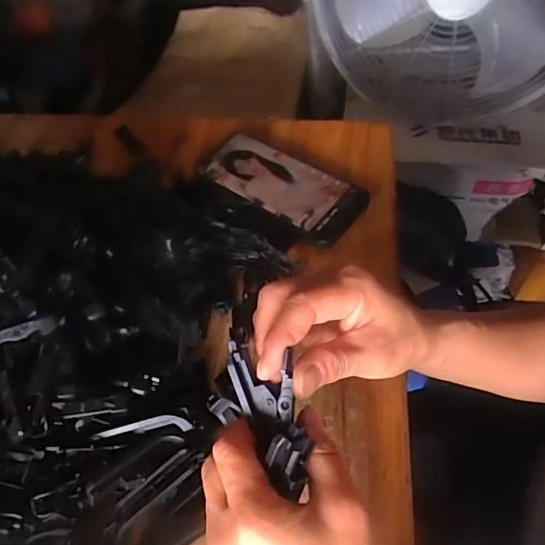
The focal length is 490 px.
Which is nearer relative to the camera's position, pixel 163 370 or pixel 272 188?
pixel 163 370

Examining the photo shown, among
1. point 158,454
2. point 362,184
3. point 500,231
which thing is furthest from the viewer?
point 500,231

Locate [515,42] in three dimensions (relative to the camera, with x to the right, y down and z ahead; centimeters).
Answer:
(36.2, -34.2, 74.9)

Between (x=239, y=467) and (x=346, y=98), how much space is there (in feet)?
2.771

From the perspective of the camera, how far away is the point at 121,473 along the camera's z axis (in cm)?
29.0

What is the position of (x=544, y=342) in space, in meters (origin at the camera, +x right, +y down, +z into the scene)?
(0.197, 0.051, 0.356)

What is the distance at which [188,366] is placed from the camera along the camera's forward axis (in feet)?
1.168

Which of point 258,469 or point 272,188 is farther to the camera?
point 272,188

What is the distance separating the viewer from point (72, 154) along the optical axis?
545mm

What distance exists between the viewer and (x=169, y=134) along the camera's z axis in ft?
1.819

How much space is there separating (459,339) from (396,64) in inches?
25.48

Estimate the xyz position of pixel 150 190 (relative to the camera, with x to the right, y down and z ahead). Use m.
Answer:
(-0.108, -0.072, 0.431)

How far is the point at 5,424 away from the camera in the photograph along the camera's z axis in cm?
26.5

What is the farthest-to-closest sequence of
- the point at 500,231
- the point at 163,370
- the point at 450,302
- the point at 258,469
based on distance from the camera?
the point at 500,231
the point at 450,302
the point at 163,370
the point at 258,469

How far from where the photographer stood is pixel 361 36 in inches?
33.30

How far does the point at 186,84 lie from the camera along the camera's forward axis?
1.117 meters

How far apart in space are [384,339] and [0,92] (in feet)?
3.323

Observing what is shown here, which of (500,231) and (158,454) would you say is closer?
(158,454)

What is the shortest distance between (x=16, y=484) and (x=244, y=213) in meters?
0.271

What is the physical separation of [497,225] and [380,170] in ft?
1.774

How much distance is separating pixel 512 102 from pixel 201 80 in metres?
0.652

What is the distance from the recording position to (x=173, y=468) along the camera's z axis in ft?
0.987

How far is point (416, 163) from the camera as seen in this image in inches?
32.81
